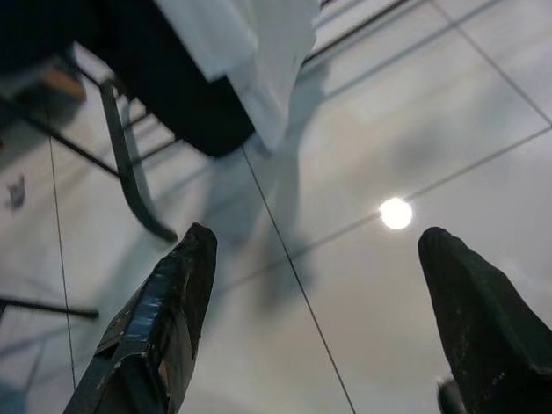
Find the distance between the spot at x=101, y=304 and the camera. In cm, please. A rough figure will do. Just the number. 82
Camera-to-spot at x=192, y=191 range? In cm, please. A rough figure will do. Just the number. 85
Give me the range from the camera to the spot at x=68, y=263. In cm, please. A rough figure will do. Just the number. 90
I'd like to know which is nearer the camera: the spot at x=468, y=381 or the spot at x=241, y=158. spot at x=468, y=381
